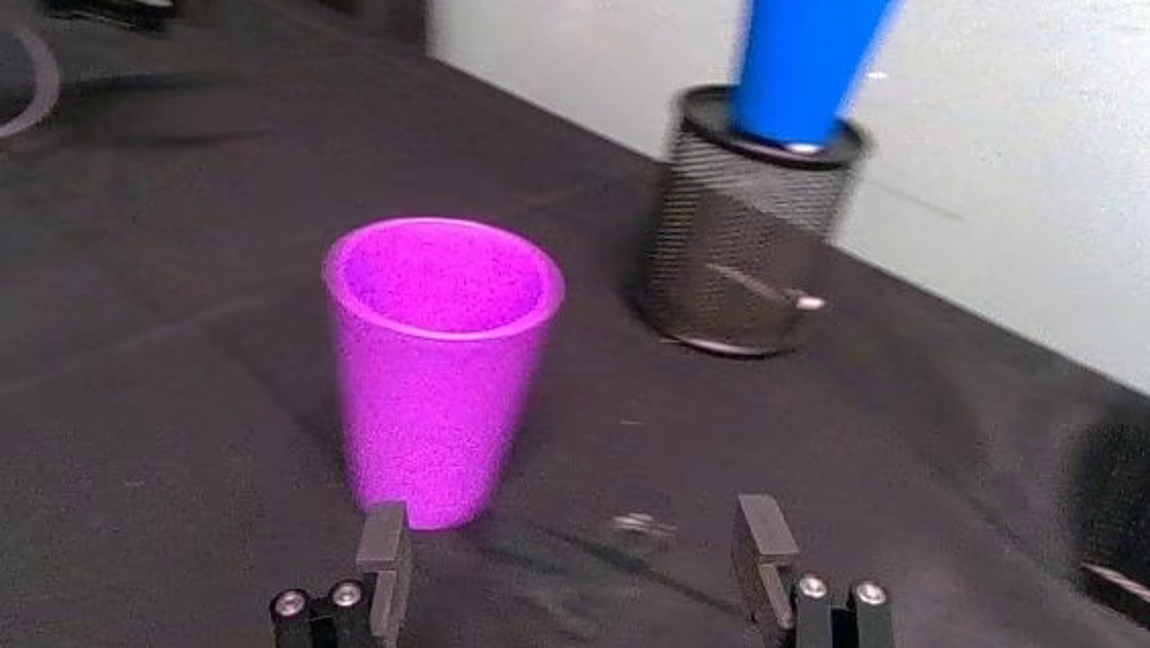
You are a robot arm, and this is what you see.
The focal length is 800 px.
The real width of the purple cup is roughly 6 cm.
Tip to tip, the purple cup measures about 10 cm.
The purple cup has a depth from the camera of 26 cm.
